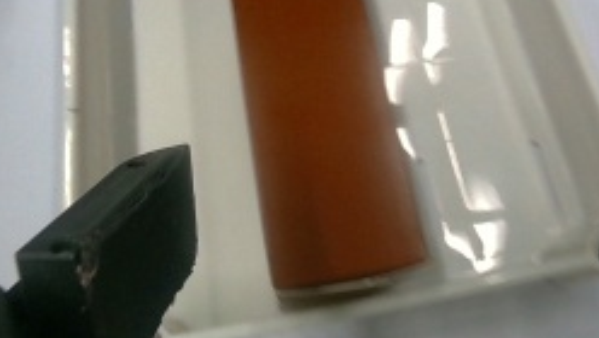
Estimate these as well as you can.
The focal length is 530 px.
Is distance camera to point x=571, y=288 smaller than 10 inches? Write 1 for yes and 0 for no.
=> 1
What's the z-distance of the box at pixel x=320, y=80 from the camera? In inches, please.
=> Maybe 7.0 inches.
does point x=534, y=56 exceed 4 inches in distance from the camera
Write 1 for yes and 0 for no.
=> 1
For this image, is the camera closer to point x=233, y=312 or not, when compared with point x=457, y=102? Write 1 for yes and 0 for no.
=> 1
